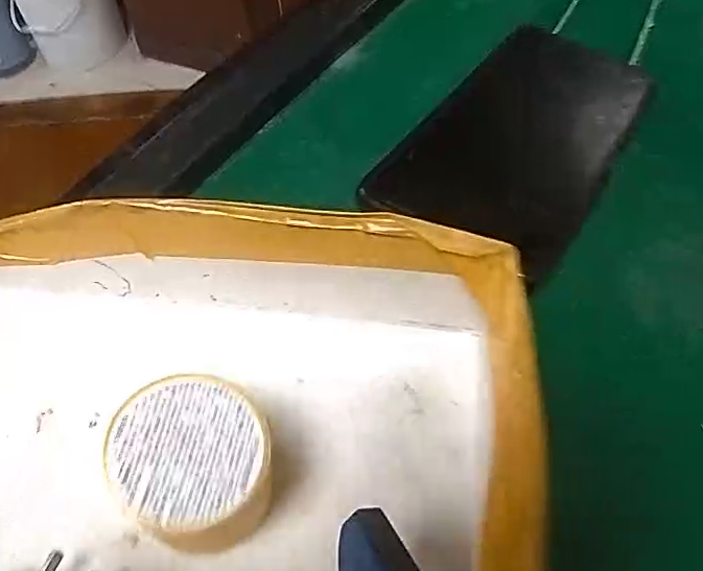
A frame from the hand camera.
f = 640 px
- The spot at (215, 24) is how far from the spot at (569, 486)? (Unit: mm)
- Approximately 1475mm.
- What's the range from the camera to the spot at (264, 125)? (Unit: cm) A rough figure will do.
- Approximately 27cm.
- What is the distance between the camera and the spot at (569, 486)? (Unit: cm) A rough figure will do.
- It's 17cm away.
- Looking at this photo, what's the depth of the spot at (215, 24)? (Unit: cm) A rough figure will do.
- About 143cm from the camera.
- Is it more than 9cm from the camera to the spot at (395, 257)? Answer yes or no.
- Yes.
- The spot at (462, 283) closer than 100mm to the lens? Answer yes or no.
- No.
